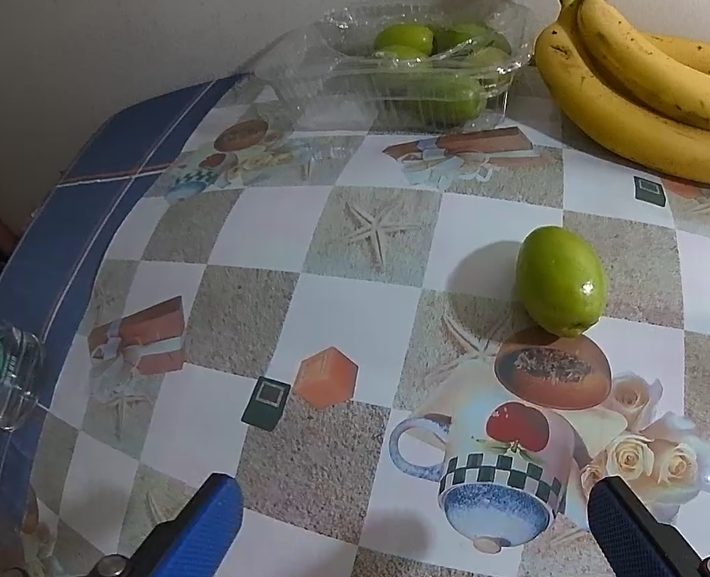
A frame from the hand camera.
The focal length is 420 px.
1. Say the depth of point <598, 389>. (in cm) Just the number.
15.5
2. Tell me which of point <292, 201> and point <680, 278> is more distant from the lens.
point <292, 201>
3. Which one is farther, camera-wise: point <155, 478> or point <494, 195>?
point <494, 195>
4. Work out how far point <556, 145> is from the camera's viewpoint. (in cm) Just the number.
23.9
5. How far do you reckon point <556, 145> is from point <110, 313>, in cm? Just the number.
32.3
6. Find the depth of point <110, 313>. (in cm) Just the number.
26.4
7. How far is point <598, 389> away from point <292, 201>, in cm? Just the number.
20.3
